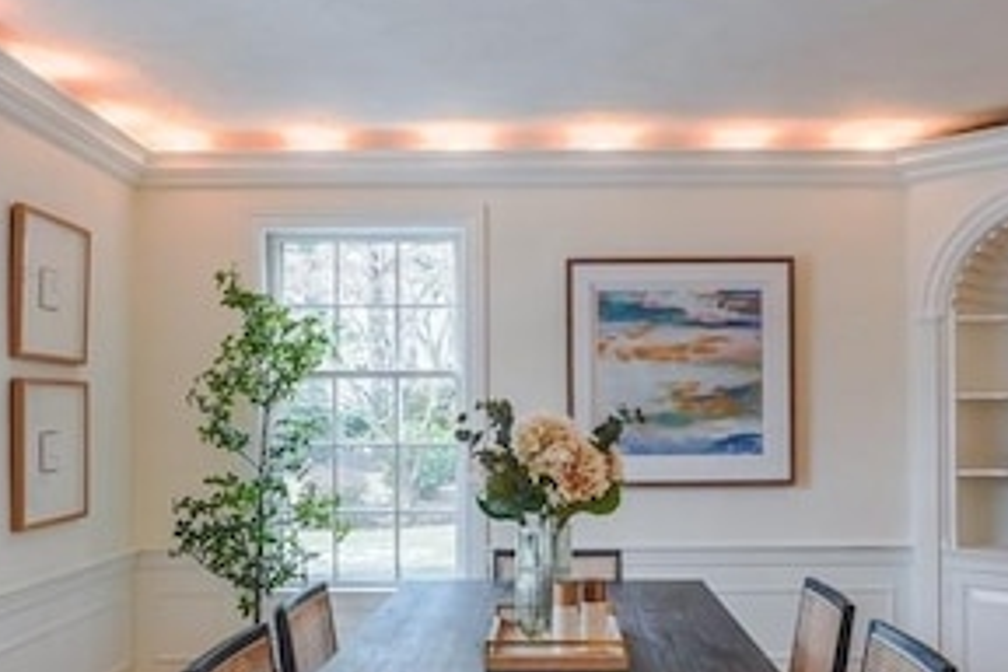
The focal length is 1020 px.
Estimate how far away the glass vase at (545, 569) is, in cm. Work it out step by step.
Edge pixels: (544, 516), (538, 637)
Physical size: about 28.5 cm
Apparent size = sqrt((544 - 538)^2 + (637 - 516)^2) = 121 px
Depth = focal length * physical size / apparent size = 1020 * 28.5 / 121 = 240.2 cm
